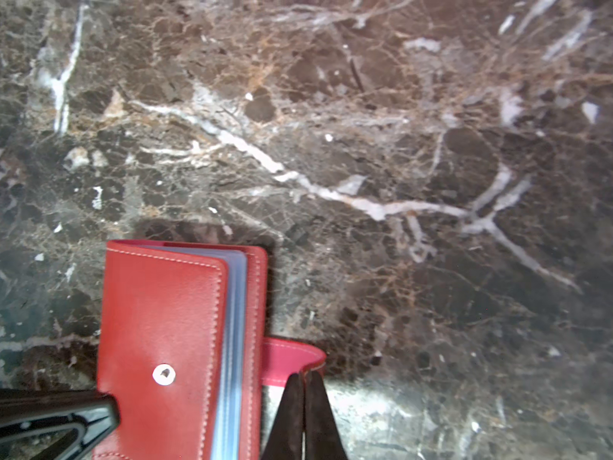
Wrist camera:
Prompt: depth of the point at (85, 217) relative to the point at (391, 247), how much more
Measure in centimetres.
Response: 2.3 cm

Prompt: Could you estimate how far the point at (23, 66) is from the camera, in centimetres?
Response: 15.4 cm

Prompt: what is distance of the point at (339, 210) to the camera
Measure in centimetres.
Response: 12.6 cm

